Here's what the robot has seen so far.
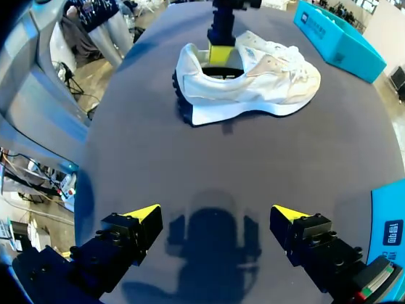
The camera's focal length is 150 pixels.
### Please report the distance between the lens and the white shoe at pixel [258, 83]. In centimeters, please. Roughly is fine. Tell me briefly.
Depth: 17 cm.

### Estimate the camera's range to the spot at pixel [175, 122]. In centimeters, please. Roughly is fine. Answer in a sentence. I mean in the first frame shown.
The depth is 26 cm.

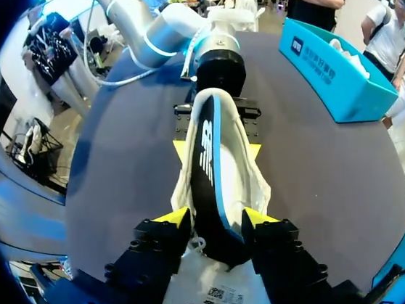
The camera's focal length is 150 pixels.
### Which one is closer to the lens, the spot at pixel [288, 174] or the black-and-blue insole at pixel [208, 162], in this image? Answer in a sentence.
Pretty sure it's the black-and-blue insole at pixel [208, 162].

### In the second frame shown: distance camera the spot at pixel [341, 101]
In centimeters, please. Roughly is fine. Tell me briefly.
Roughly 22 cm from the viewpoint.

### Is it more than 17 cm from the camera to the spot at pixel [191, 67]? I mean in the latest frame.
Yes.

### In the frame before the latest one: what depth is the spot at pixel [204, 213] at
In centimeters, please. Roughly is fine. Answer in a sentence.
The spot at pixel [204, 213] sits about 21 cm away.

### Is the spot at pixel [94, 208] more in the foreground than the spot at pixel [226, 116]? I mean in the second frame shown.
No.

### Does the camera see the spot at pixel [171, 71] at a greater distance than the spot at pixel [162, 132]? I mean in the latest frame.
Yes.

